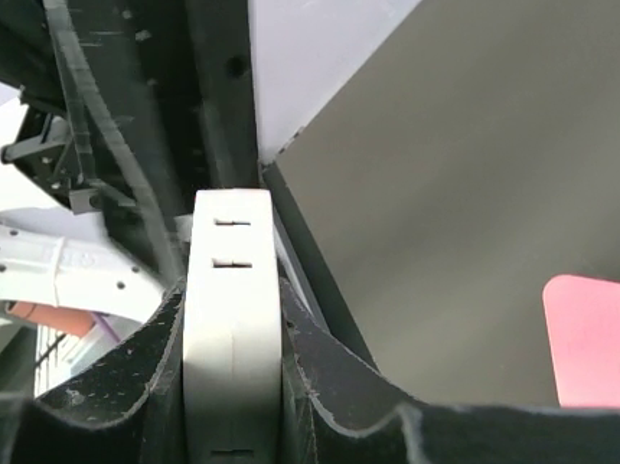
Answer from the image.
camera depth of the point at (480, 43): 582 millimeters.
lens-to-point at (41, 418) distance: 39 millimeters.
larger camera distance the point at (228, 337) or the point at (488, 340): The point at (488, 340).
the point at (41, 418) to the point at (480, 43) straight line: 610 millimeters.
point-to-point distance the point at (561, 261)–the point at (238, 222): 380 millimeters.
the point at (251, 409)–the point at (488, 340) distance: 391 millimeters.
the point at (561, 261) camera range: 437 millimeters.
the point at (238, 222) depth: 113 millimeters.
